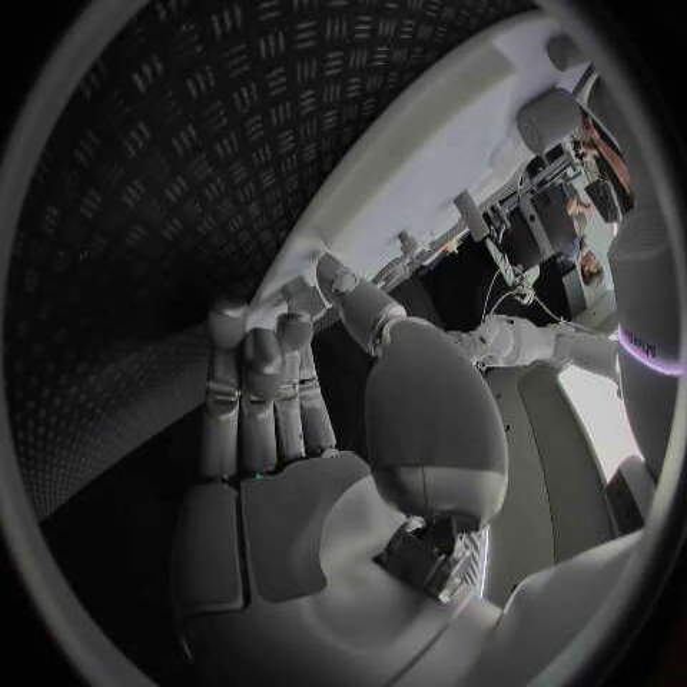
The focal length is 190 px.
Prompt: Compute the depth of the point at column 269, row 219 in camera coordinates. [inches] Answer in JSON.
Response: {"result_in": 2.8}

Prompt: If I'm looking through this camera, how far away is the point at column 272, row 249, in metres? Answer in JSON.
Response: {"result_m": 0.090}

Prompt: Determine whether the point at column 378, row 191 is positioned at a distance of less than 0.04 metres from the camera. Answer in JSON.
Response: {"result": false}

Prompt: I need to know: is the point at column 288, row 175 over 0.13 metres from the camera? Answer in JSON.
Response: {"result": false}

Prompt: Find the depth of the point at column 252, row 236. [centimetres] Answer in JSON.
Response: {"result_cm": 7.3}

